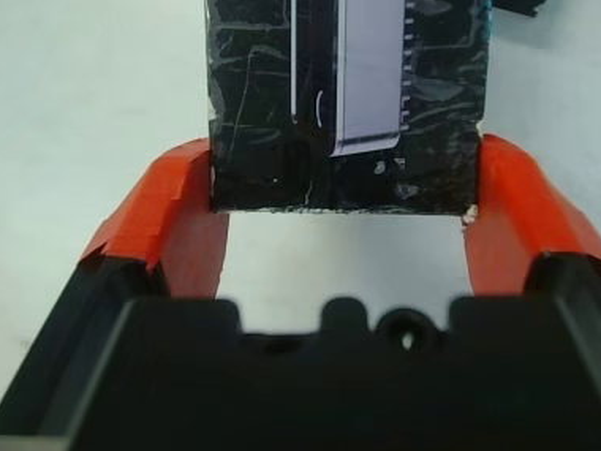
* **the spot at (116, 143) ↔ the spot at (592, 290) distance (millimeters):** 162
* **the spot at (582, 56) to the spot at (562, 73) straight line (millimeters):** 10
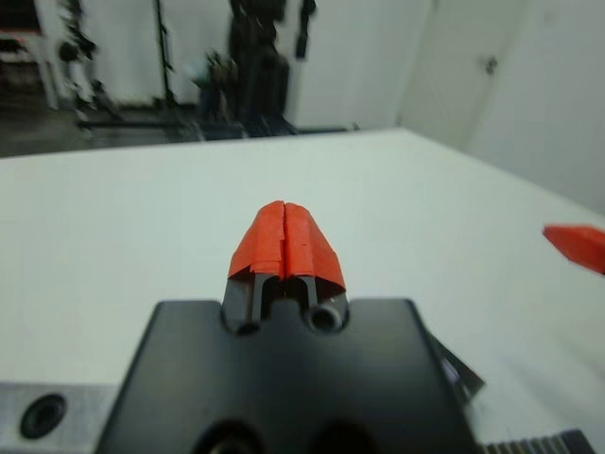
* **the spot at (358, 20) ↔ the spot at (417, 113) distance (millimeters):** 1197
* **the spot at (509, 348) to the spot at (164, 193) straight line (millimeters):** 481
